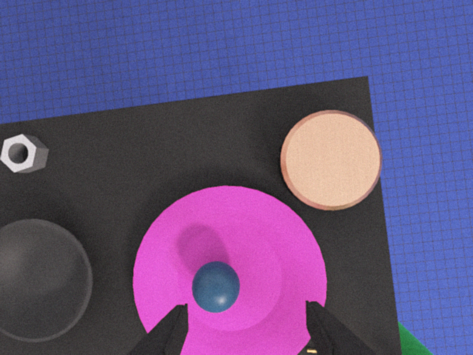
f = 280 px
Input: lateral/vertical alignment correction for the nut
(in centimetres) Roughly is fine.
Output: left 22 cm, then up 9 cm
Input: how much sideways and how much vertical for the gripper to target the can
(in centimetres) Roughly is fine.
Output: right 7 cm, then up 9 cm
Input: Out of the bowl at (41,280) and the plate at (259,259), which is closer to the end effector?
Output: the plate
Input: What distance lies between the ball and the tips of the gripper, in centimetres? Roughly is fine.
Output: 8 cm
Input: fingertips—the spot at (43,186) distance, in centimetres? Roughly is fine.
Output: 25 cm
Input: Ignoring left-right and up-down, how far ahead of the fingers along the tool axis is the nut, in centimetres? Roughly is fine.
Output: 12 cm
